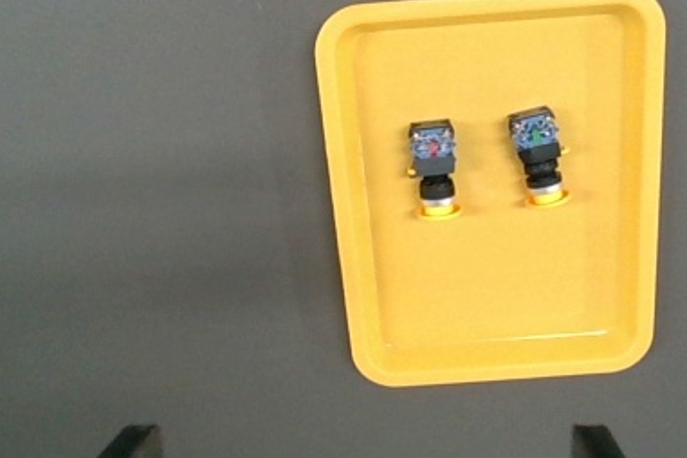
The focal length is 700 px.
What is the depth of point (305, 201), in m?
0.606
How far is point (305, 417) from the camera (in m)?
0.678
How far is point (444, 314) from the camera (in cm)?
63.8
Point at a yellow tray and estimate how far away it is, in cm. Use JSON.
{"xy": [509, 291], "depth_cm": 63.0}
